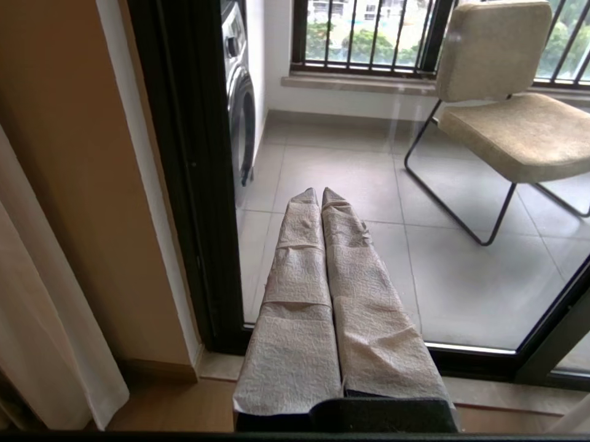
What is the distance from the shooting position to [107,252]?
2.885ft

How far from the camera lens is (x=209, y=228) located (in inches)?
39.42

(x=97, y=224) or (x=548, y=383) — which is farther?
(x=548, y=383)

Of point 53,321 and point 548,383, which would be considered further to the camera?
point 548,383

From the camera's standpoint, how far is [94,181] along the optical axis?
0.746 metres

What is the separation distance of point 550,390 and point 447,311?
1.263ft

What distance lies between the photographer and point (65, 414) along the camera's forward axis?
1.023m

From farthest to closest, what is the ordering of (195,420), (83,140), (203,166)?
1. (195,420)
2. (203,166)
3. (83,140)

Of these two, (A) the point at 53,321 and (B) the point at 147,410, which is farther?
(B) the point at 147,410

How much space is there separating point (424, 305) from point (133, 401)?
3.227ft

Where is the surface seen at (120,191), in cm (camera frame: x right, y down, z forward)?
(-32.9, -5.4, 75.6)

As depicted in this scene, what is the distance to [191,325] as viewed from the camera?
115.3 cm

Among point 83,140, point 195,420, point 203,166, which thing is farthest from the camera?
point 195,420

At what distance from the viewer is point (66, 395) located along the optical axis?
38.51 inches

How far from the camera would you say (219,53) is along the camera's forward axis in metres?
0.714

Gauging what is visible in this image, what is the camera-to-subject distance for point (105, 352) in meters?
1.016

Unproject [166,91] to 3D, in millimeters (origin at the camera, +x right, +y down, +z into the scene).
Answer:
(-229, -229, 717)

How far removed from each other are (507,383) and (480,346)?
13.5 cm

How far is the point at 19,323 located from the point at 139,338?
341 mm

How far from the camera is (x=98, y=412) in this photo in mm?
1055

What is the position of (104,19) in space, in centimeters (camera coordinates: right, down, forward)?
(-27.0, -28.6, 57.1)

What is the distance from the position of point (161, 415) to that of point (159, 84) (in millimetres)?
941

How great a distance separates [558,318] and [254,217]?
3.734 ft
